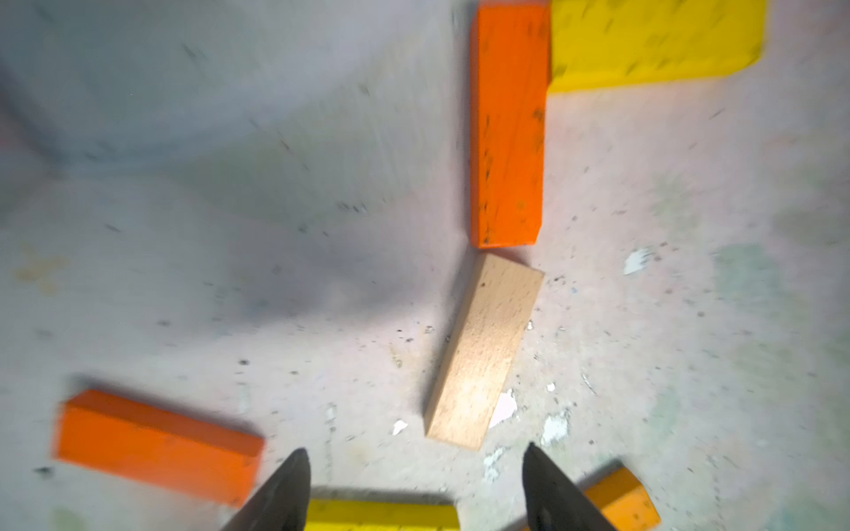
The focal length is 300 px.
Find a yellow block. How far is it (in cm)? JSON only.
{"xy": [653, 41], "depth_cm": 11.6}
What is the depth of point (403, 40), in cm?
12.2
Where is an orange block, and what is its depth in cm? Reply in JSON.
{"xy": [506, 124], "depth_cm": 11.8}
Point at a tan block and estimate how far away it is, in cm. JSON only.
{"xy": [485, 352], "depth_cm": 13.5}
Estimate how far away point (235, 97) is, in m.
0.123
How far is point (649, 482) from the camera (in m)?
0.172
